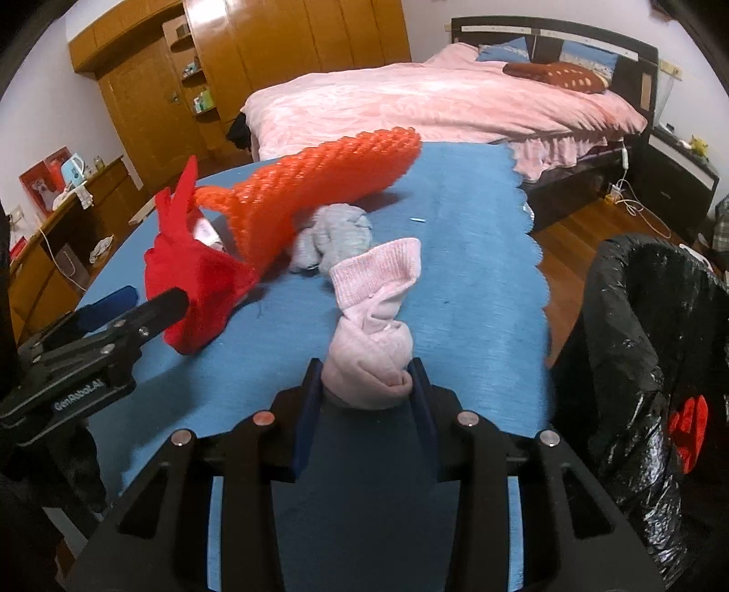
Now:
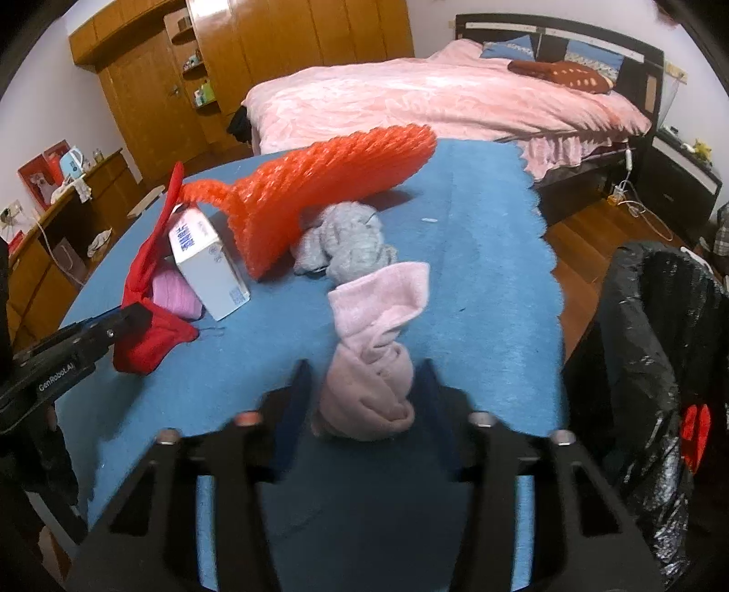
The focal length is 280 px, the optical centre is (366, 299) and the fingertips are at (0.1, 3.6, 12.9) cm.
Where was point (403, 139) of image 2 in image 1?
[389, 141]
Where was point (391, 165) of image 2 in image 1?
[379, 167]
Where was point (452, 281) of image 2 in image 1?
[439, 276]
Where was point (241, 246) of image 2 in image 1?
[240, 246]
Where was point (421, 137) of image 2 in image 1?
[405, 139]
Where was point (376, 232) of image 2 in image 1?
[364, 231]
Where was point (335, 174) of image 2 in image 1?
[325, 177]
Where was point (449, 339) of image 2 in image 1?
[436, 329]
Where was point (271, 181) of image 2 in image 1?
[266, 184]
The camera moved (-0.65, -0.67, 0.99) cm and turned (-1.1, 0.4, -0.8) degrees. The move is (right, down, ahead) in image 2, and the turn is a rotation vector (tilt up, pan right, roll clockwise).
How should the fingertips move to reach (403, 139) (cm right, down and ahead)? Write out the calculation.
Match in image 1: (389, 141)
Lens distortion: too large to triangulate
Depth: about 15.1 cm
Right of the camera: about 2.3 cm
Down from the camera: about -9.9 cm
From the fingertips = (right, down, depth) - fingertips = (2.3, -9.9, 15.1) - (0.1, 3.6, 12.9) = (2.2, -13.5, 2.2) cm
Between the fingers? no
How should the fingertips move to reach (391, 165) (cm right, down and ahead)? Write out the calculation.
Match in image 1: (379, 167)
Lens distortion: small
Without the rotation = (379, 167) rotated by (1.1, -0.4, 0.8) degrees = (379, 161)
Parallax in x = 379 - 391 = -12 px
Pixels from centre = 379 - 366 = 13 px
Depth = (focal length * move right - pixels from centre * move ahead) / parallax = (280 * (-0.65) - 13 * 0.99) / (-12) = (-182 - 12.87) / (-12) = -194.87 / (-12) = 16.2 cm
Right of the camera: about 1.6 cm
Down from the camera: about -8.5 cm
From the fingertips = (right, down, depth) - fingertips = (1.6, -8.5, 16.2) - (0.1, 3.6, 12.9) = (1.5, -12.1, 3.3) cm
Between the fingers? no
